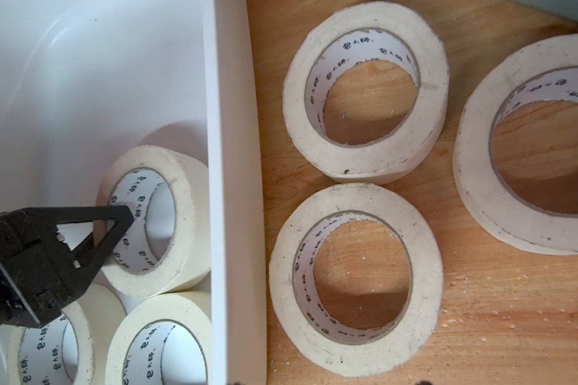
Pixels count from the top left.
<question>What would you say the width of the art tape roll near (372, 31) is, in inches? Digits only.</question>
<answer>4.6</answer>
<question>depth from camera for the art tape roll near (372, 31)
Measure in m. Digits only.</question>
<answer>0.225</answer>
